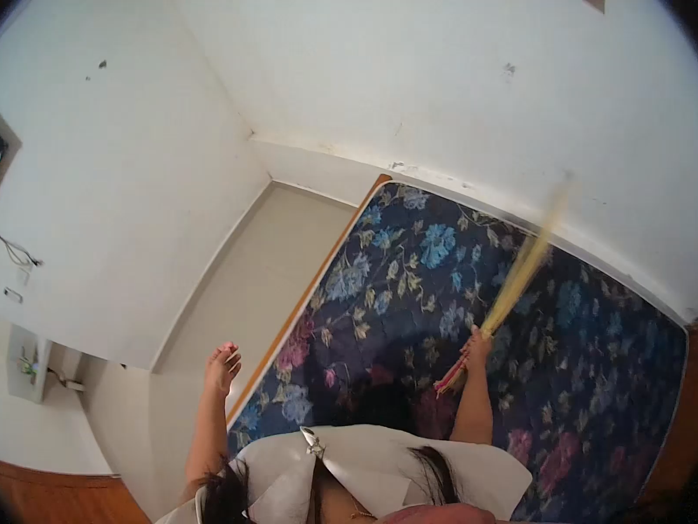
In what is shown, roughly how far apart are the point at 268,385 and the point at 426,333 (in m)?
0.606

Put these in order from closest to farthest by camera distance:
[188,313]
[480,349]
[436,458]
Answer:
1. [436,458]
2. [480,349]
3. [188,313]

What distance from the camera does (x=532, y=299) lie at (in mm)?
815

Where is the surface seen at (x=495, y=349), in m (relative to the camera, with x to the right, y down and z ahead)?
(0.502, 0.296, 0.783)

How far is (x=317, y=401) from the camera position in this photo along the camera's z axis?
2.786 ft

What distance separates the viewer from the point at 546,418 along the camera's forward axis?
0.623 meters

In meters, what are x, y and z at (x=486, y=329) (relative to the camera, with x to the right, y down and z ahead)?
(0.363, 0.176, 0.623)

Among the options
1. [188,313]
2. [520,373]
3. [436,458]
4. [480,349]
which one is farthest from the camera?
[188,313]

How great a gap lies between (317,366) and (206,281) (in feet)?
4.646

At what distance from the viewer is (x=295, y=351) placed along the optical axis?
0.924 m

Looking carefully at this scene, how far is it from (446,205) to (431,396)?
0.749 m

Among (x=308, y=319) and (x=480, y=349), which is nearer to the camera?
(x=480, y=349)

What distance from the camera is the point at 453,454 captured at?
0.228 meters

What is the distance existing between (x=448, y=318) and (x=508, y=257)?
1.091ft

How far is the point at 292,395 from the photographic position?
0.862 metres

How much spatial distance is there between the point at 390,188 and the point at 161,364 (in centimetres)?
210.0

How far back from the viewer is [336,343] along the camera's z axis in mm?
919

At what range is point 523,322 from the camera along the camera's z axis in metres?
0.793

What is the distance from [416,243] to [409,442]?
2.623ft

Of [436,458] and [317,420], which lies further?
[317,420]

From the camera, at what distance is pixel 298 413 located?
32.76 inches

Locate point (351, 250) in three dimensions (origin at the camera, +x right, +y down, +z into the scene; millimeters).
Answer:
(10, -45, 1040)

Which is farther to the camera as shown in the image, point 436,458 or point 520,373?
point 520,373
